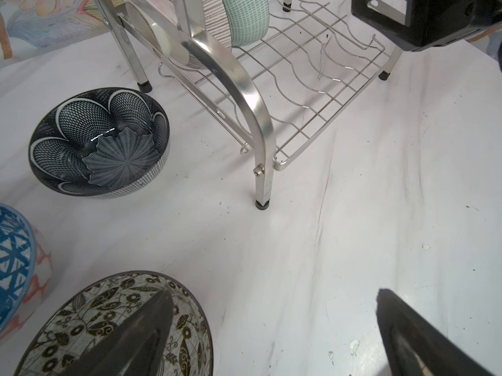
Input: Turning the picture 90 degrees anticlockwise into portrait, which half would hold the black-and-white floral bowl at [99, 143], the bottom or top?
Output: Bottom
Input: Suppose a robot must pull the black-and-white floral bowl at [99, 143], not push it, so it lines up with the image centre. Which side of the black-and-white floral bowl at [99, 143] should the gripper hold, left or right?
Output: Right
